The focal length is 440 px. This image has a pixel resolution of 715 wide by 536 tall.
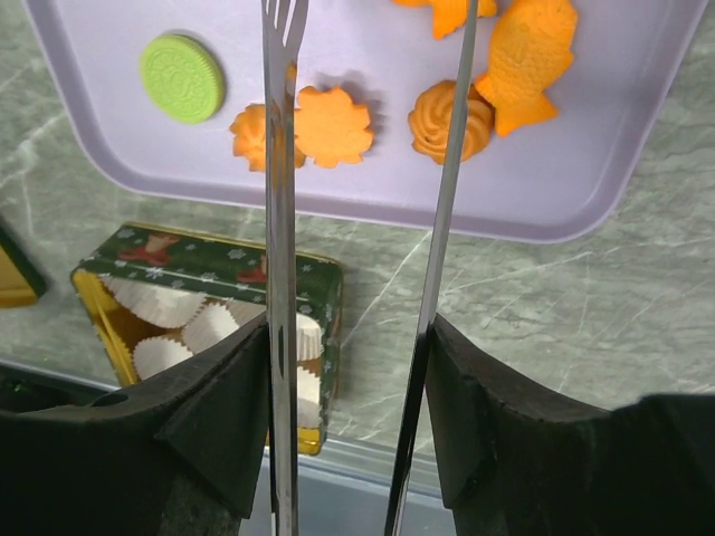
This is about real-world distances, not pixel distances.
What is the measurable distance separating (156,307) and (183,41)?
7.53 inches

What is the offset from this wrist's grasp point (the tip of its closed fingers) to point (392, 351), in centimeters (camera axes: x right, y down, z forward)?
(2.6, 4.8, 19.6)

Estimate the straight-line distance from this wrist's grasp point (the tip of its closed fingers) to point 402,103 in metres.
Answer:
0.127

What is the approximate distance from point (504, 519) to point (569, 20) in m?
0.186

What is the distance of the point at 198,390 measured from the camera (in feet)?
0.271

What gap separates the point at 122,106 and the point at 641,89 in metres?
0.274

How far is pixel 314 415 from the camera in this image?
0.336 metres

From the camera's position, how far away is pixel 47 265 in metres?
0.362

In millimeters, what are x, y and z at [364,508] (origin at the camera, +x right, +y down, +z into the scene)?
(-1, 292, 524)

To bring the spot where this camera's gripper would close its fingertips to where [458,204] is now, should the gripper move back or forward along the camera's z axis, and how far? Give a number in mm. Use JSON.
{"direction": "forward", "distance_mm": 102}

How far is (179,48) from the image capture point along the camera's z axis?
0.720ft

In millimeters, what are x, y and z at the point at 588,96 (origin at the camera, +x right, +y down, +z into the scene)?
(104, -79, 204)

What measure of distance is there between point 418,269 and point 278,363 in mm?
169

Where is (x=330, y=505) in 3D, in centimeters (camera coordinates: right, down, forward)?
(-4.4, 29.6, 54.0)

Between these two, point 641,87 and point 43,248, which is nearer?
point 641,87

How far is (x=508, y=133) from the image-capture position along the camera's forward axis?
0.726 ft

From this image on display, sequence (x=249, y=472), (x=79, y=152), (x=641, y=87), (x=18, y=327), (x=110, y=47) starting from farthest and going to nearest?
1. (x=18, y=327)
2. (x=79, y=152)
3. (x=110, y=47)
4. (x=641, y=87)
5. (x=249, y=472)

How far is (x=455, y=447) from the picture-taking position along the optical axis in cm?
9.3

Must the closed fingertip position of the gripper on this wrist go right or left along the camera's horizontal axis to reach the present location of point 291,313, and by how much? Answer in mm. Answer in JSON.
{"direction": "left", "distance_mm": 18}

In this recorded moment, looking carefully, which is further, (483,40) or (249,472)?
(483,40)

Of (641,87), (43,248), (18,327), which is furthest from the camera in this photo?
(18,327)

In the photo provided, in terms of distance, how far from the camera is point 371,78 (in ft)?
0.715

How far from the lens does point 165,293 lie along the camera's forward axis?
315 millimetres

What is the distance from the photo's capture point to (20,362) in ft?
1.556

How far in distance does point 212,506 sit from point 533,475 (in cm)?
6.4

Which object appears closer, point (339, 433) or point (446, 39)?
point (446, 39)

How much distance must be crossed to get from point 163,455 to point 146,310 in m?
0.300
